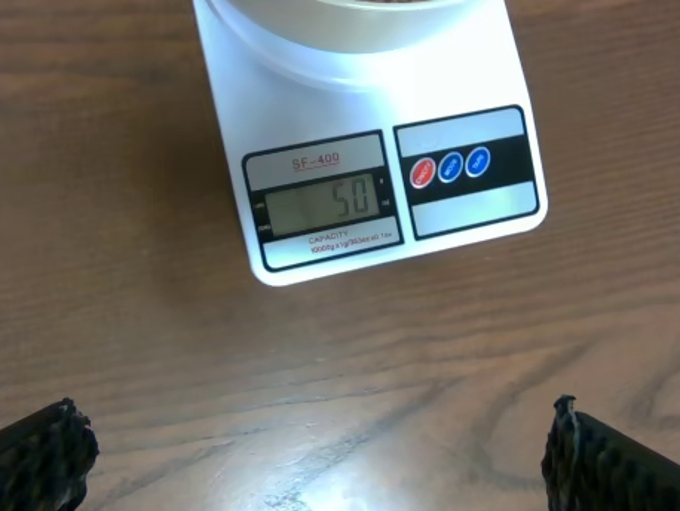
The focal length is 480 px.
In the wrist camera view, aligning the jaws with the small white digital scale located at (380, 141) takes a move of 0.028 m right and 0.025 m up.
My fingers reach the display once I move 0.007 m right, 0.001 m up and 0.145 m forward.
